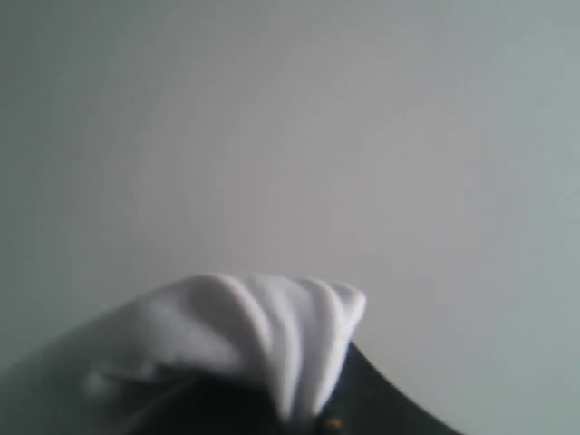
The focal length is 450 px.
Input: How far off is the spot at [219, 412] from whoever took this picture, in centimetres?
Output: Around 6.5 cm.
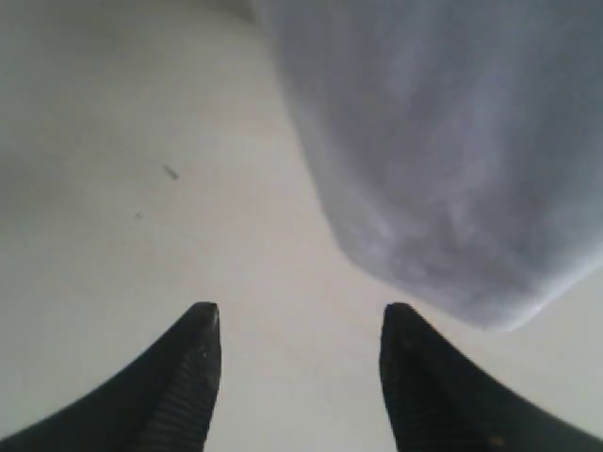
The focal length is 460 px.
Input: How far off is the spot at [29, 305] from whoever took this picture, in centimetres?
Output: Around 27.4 cm.
